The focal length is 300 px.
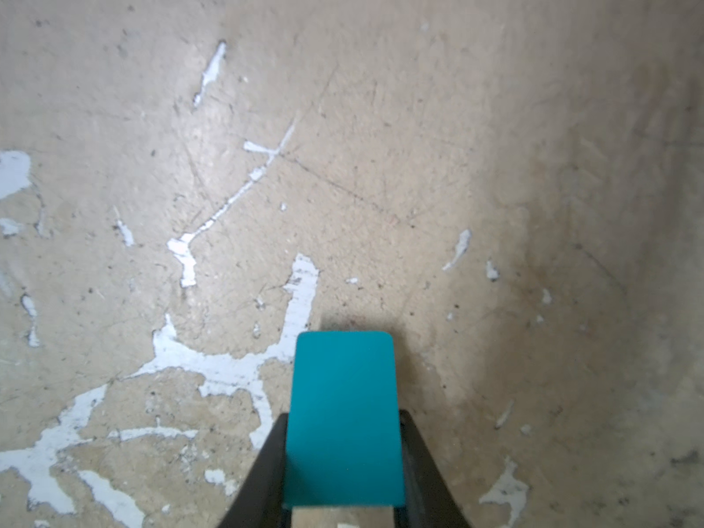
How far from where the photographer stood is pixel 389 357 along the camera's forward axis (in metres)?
0.088

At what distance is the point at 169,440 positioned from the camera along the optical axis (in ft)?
0.359

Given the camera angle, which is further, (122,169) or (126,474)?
(126,474)

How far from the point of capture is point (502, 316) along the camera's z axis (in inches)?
3.96

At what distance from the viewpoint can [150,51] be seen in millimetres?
83

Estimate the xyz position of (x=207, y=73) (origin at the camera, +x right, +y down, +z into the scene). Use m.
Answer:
(-0.042, -0.052, 0.084)

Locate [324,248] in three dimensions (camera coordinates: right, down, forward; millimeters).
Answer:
(-9, -4, 95)

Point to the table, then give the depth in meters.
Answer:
(510, 183), 0.092 meters

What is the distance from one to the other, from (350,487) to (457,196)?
80 millimetres

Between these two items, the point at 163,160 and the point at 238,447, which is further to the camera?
the point at 238,447

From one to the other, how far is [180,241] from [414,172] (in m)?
0.077

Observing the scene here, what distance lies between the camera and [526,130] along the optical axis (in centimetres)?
8.9

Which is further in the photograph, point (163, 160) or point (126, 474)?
point (126, 474)

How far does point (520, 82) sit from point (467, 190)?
3.0 centimetres

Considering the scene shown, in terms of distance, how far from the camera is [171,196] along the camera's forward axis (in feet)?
0.299

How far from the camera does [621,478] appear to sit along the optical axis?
11.4cm

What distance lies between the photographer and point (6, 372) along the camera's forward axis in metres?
0.103

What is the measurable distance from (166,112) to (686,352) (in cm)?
18.1
